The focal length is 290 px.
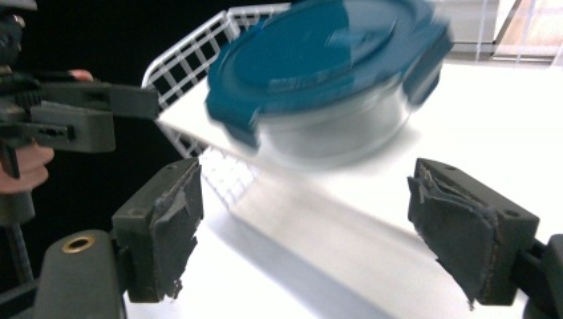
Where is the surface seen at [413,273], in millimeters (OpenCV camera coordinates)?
(142, 122, 307)

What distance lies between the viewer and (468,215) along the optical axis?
2.79 inches

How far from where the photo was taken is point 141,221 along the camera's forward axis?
0.064 meters

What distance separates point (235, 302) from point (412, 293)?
0.212 m

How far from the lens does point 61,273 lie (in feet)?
0.182

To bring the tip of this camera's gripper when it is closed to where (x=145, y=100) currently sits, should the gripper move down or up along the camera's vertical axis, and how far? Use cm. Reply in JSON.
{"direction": "up", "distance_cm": 5.4}

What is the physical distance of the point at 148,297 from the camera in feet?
0.229

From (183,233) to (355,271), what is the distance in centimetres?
29.4

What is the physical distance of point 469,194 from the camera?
0.072 meters

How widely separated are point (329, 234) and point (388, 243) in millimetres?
71

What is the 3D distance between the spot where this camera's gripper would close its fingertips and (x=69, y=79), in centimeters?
23.8

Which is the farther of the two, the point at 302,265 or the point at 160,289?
the point at 302,265

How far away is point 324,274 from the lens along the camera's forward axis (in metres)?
0.353

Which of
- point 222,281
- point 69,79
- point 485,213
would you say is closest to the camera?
point 485,213

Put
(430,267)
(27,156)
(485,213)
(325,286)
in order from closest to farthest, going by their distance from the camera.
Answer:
(485,213), (27,156), (430,267), (325,286)

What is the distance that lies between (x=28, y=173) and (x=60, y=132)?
9.9cm

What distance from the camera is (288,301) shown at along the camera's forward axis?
348 mm

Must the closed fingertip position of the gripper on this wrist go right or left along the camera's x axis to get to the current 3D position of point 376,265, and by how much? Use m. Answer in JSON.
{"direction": "right", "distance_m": 0.099}

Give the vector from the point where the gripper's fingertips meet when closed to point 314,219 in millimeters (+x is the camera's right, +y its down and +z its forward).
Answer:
(36, 76, 281)

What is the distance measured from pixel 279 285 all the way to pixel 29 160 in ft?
0.942

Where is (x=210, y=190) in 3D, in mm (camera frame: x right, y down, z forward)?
(-127, 57, 522)

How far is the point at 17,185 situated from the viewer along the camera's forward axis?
22.2cm

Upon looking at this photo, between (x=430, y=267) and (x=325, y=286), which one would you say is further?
(x=325, y=286)

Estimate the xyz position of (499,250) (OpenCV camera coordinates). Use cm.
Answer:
(4.9, 2.0, 6.4)

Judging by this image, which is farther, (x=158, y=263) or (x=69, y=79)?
(x=69, y=79)

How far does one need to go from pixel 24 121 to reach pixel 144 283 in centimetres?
14.9

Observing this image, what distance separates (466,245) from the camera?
0.072 meters
